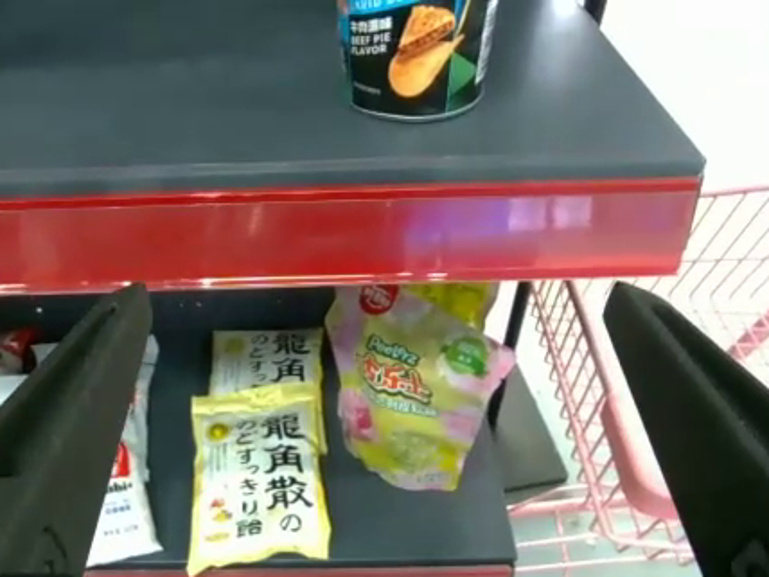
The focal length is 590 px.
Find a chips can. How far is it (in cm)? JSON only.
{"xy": [414, 42], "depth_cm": 23.1}
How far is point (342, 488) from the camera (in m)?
0.631
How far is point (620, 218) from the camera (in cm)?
24.0
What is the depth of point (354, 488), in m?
0.631
